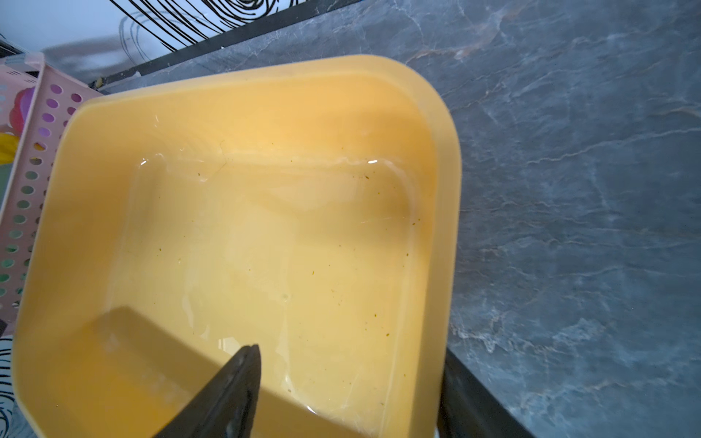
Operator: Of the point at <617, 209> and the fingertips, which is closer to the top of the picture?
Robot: the point at <617, 209>
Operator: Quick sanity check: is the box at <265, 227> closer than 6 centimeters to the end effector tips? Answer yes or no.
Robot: no
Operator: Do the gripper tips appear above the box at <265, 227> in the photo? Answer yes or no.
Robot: no
